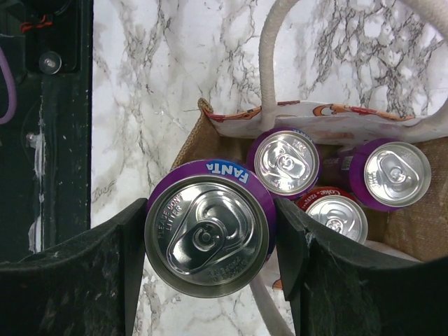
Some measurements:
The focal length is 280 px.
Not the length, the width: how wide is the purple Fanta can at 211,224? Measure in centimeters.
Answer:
Around 5.7cm, I'd say.
